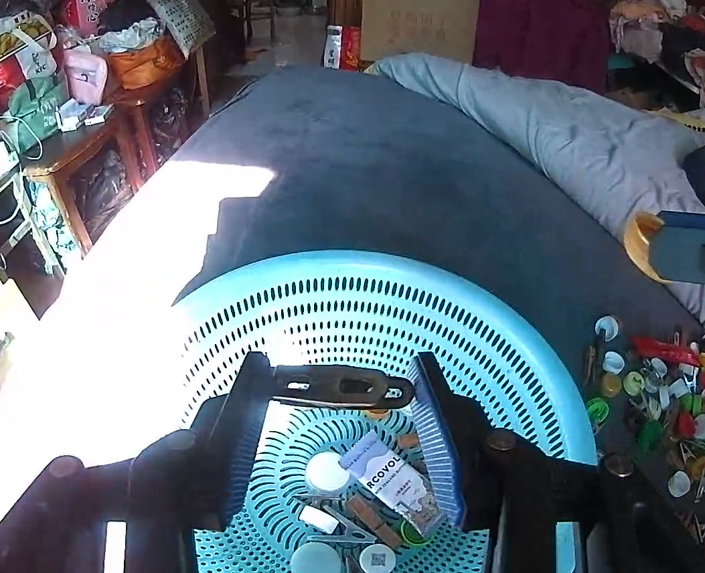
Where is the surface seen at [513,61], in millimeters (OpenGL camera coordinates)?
(613, 821, -1276)

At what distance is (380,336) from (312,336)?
67 millimetres

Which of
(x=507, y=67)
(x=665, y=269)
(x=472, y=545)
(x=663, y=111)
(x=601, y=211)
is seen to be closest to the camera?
(x=665, y=269)

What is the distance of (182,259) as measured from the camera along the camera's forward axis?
0.512 metres

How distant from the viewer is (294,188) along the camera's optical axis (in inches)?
25.24

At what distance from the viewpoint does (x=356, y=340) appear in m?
0.414

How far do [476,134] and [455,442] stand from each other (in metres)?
0.882

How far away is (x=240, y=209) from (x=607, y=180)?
0.631 meters

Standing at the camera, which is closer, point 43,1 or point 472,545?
point 472,545

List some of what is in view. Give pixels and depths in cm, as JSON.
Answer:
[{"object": "light grey duvet", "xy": [572, 137], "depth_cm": 68.6}, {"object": "flat metal clip", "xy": [338, 386], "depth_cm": 11.5}, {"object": "small sachet", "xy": [398, 478], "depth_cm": 32.0}, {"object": "cluttered side table", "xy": [70, 139], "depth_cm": 97.0}, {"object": "light blue perforated basket", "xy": [405, 304], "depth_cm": 38.7}]

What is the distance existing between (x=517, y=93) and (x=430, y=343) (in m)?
0.713

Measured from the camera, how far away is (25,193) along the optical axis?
0.881m

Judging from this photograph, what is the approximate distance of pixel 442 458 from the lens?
0.083 m

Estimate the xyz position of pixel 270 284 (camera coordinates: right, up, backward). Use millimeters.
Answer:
(-73, 1, -360)

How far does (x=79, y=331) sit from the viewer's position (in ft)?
1.343

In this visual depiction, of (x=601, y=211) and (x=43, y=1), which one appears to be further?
(x=43, y=1)

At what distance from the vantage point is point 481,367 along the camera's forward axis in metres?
0.365

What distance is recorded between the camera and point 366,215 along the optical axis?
1.986 feet
